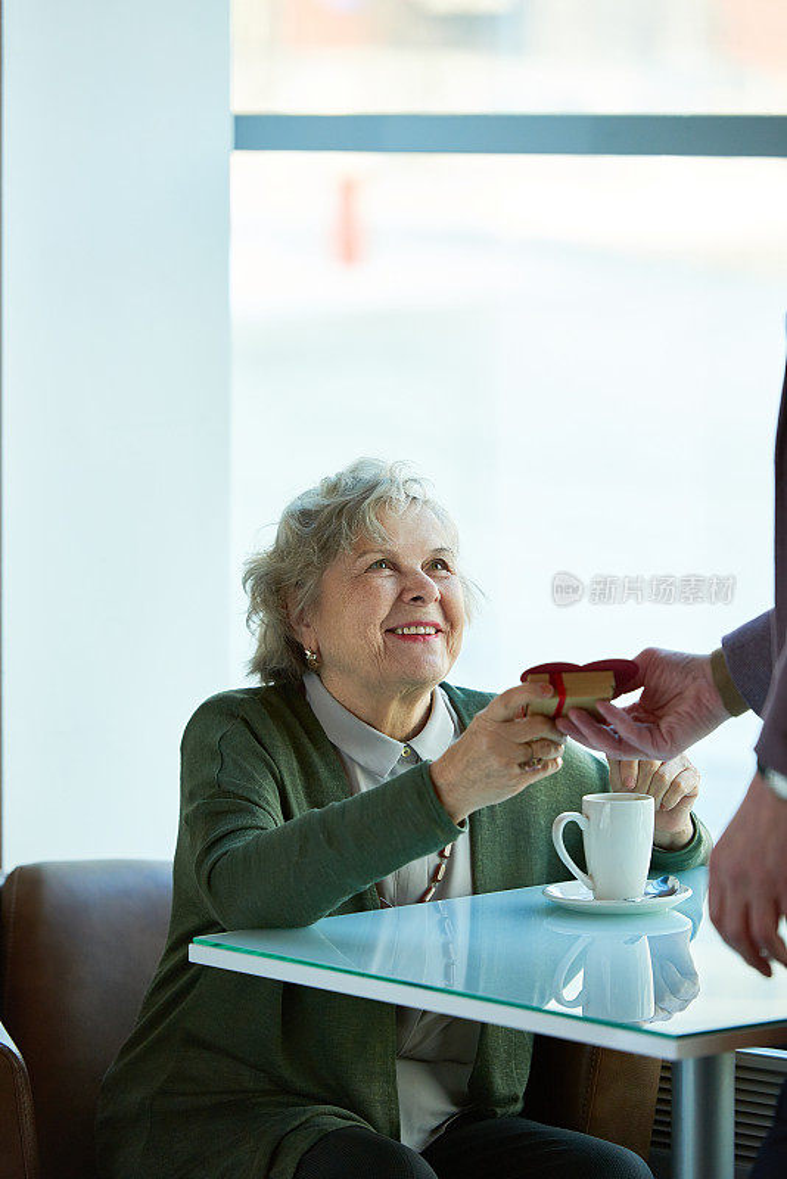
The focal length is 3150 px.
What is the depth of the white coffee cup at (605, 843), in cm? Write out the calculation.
Edges: (603, 793), (603, 901)
Actual span ≈ 10.7 cm
Apparent span = 901 - 793 = 108 px
Distance from the camera = focal length * actual span / apparent span = 3150 * 10.7 / 108 = 312.1 cm
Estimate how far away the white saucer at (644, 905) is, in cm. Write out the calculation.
Edges: (545, 897), (692, 891)
Actual span ≈ 14.6 cm
Apparent span = sqrt((692 - 545)^2 + (897 - 891)^2) = 147 px
Distance from the camera = focal length * actual span / apparent span = 3150 * 14.6 / 147 = 312.9 cm
